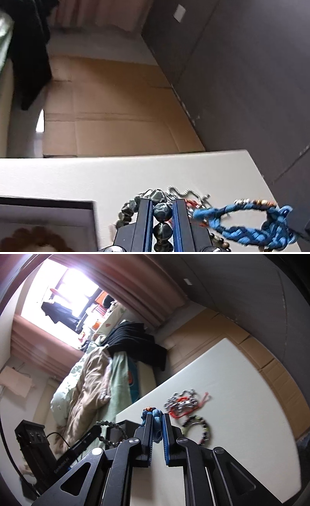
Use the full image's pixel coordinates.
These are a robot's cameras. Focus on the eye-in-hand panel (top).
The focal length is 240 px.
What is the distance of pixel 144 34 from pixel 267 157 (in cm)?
129.3

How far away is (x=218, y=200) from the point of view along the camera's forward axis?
0.31m

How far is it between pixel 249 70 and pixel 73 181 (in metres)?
0.77

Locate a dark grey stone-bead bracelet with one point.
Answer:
(163, 229)

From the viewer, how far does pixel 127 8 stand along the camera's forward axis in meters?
1.46

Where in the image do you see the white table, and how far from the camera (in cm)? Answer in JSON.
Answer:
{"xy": [67, 178], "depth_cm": 26.2}

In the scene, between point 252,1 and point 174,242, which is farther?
point 252,1

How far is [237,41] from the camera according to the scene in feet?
2.88

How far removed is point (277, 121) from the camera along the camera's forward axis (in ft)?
2.35

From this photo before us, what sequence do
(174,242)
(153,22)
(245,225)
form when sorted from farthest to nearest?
(153,22)
(245,225)
(174,242)

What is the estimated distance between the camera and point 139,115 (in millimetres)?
1076

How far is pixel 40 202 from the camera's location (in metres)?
0.18

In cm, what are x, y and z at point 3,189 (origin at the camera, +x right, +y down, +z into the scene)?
(-17.1, 6.7, 21.9)

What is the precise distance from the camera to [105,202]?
0.26m

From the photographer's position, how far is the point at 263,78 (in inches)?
30.20

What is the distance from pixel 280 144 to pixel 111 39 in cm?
126.5

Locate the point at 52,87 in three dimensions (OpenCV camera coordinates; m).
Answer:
(-0.472, -0.184, 1.024)

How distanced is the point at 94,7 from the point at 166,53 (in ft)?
1.90
